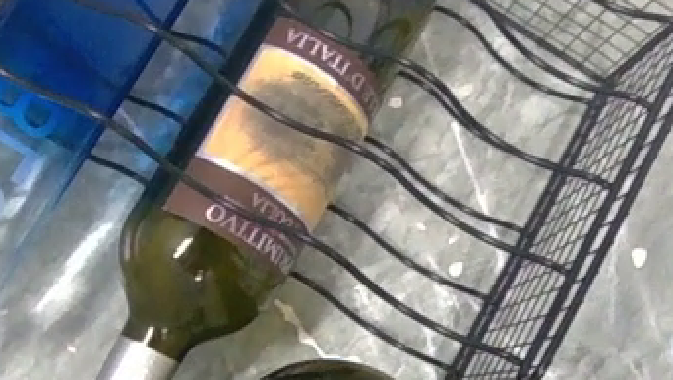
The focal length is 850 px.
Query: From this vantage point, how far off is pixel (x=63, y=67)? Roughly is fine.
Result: Approximately 38cm.
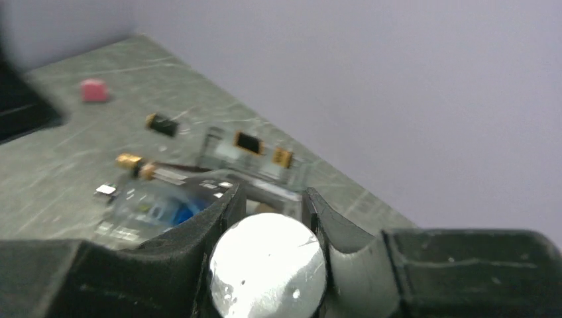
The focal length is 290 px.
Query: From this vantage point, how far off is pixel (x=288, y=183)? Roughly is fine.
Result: Approximately 48cm.
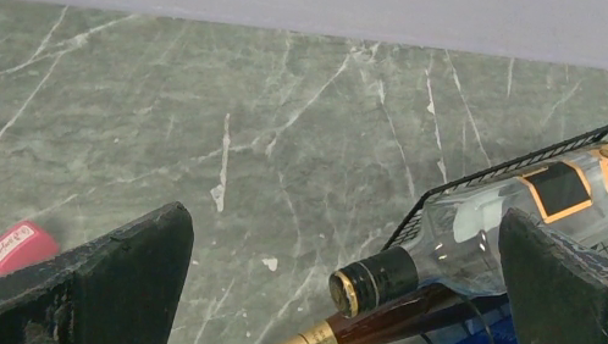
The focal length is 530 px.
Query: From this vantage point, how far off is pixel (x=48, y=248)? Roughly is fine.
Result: Approximately 42cm.
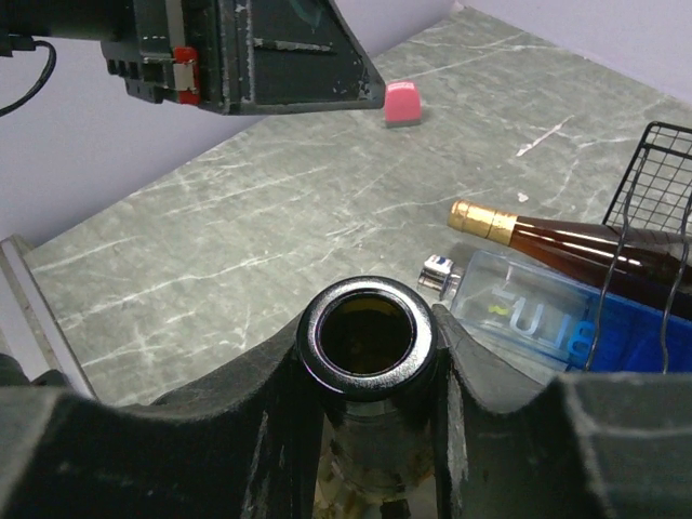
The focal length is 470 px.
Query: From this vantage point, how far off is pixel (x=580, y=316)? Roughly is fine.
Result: Approximately 36cm.
